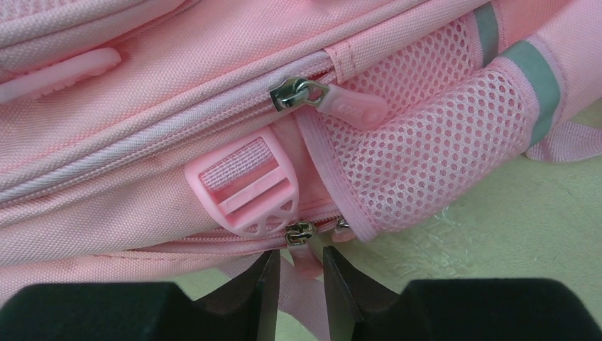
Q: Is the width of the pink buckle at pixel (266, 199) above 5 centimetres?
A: No.
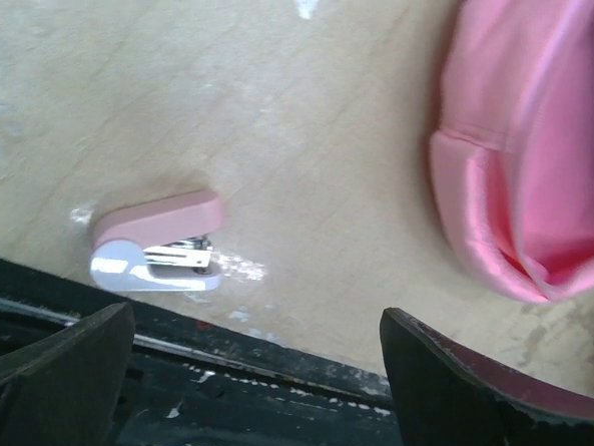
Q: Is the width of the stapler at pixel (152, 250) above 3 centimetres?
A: Yes.
